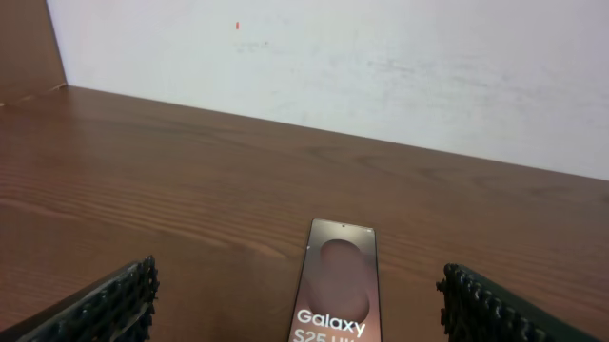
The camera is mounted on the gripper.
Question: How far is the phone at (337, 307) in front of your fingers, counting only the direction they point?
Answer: 0.123 meters.

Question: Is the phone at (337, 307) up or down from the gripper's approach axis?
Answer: Down.

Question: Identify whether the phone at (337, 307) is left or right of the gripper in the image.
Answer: Right.

